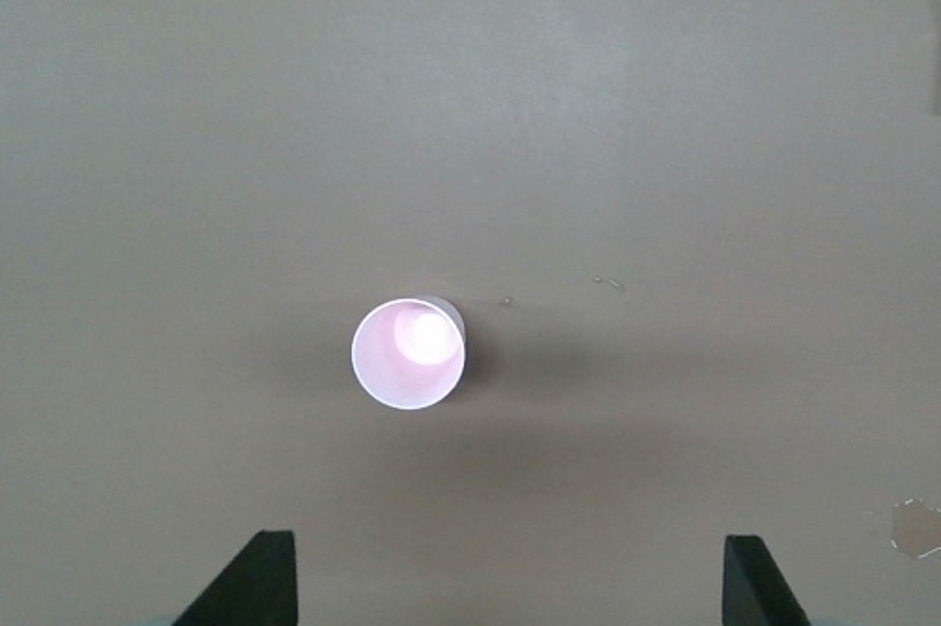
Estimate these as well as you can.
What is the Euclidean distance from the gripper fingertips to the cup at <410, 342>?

Approximately 42 centimetres

